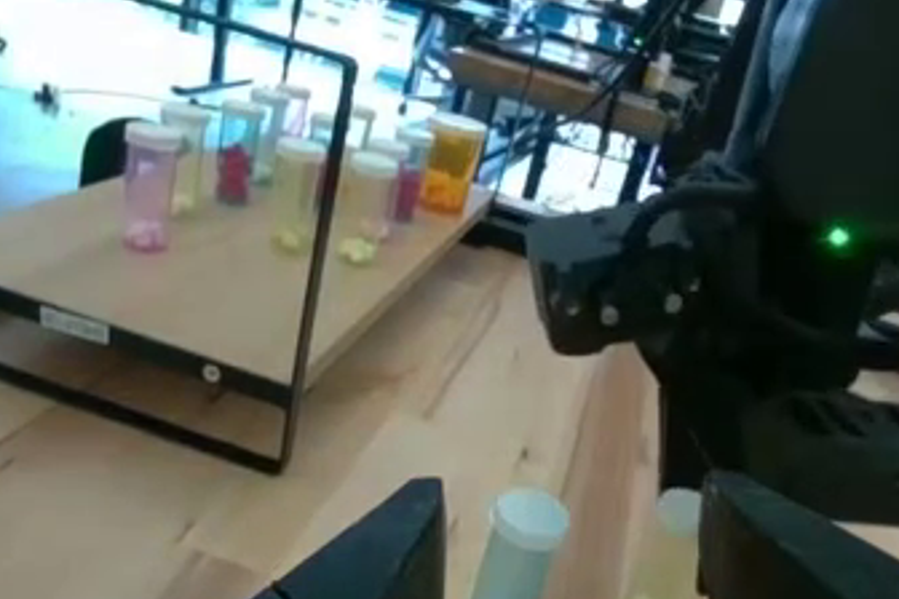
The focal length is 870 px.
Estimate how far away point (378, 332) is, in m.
0.546
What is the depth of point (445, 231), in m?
0.616
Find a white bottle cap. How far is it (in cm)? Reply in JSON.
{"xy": [153, 137], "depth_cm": 47.7}
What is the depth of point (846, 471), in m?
0.216
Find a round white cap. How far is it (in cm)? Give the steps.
Position in the image: (528, 514)
Edge pixels: (493, 520), (568, 520)
Size in pixels = 568 − 493 = 75 px
Real size ≈ 2.6 cm
Depth = focal length × real size / size in pixels = 870 × 2.6 / 75 = 30.2 cm
